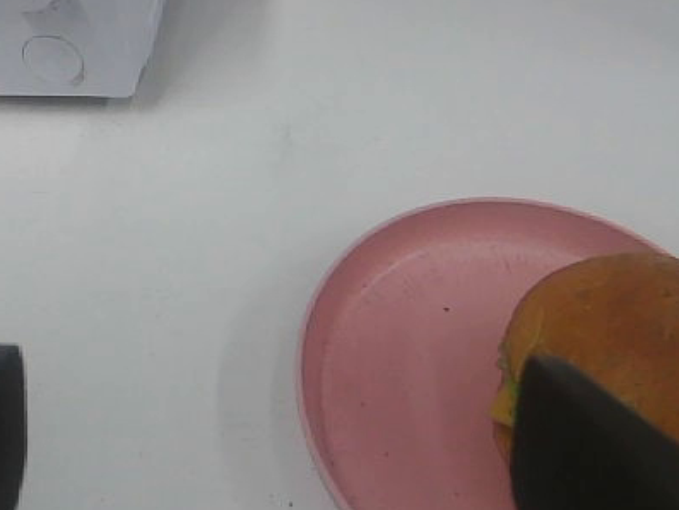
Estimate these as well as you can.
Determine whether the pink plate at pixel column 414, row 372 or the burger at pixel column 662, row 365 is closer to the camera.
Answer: The burger.
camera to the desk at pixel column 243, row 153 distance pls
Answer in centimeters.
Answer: ~50.7 centimeters.
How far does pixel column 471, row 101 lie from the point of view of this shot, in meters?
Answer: ~0.542 meters.
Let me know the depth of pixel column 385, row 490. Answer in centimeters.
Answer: ~37.6 centimeters.
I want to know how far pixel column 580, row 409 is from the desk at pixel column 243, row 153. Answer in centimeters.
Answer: ~41.7 centimeters.
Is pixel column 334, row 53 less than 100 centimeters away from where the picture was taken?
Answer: Yes.
